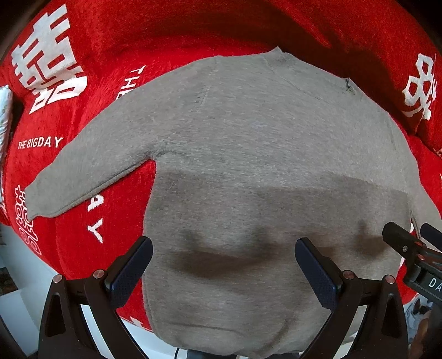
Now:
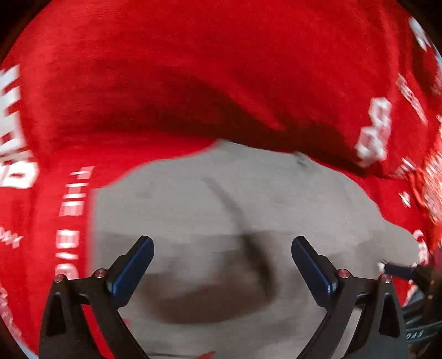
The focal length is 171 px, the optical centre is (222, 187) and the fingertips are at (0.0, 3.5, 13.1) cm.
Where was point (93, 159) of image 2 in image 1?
[149, 59]
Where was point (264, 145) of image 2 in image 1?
[314, 61]
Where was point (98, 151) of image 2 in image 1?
[155, 53]
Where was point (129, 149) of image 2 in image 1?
[187, 49]
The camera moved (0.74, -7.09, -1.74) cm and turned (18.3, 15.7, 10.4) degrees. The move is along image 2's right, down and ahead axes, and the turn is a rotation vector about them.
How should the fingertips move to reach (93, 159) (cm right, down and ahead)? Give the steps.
In image 1: (149, 59)
Lens distortion: too large to triangulate
Depth by eye ≈ 23.2 cm
Right of the camera ≈ -22.4 cm
Down from the camera ≈ -4.9 cm
From the fingertips = (right, down, depth) - fingertips = (-22.4, -4.9, 23.2) - (0.0, 3.5, 13.1) = (-22.4, -8.4, 10.1) cm
Between the fingers? no
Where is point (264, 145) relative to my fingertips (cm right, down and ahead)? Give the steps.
In image 1: (314, 61)
Lens distortion: too large to triangulate
Depth by eye ≈ 31.5 cm
Right of the camera ≈ 8.0 cm
Down from the camera ≈ -8.0 cm
From the fingertips = (right, down, depth) - fingertips = (8.0, -8.0, 31.5) - (0.0, 3.5, 13.1) = (8.0, -11.5, 18.4) cm
Between the fingers? no
